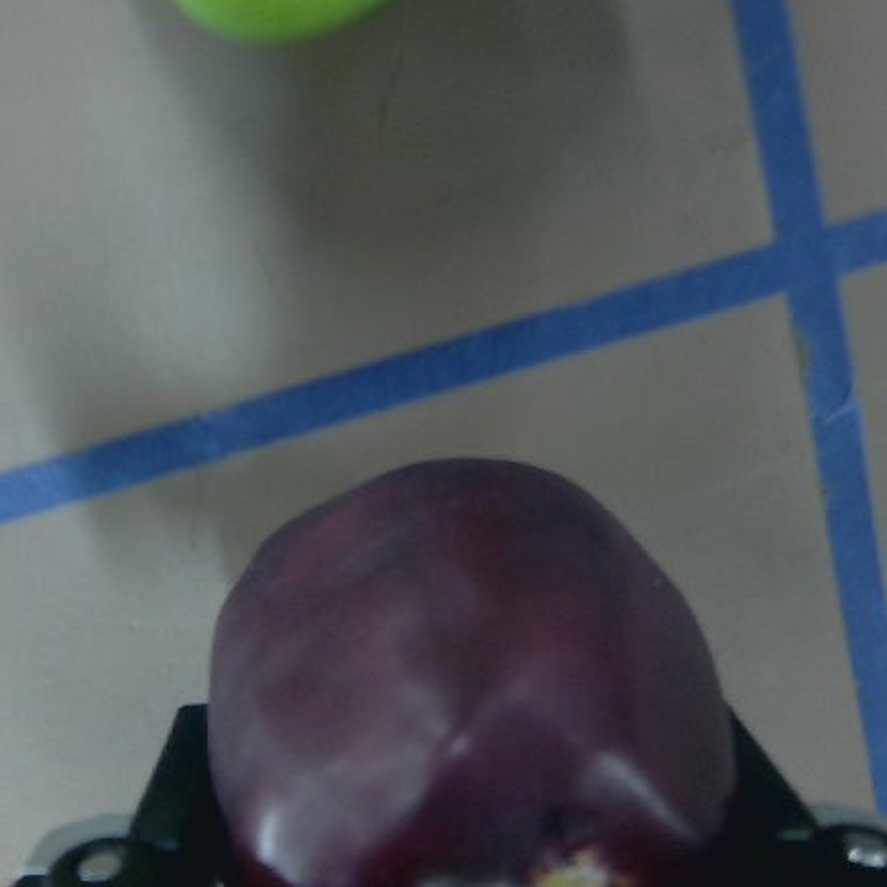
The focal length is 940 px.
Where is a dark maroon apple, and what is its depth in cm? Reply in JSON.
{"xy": [466, 692], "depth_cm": 11.4}
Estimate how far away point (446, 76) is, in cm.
17.0
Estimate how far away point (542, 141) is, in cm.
17.4
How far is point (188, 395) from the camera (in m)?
0.183
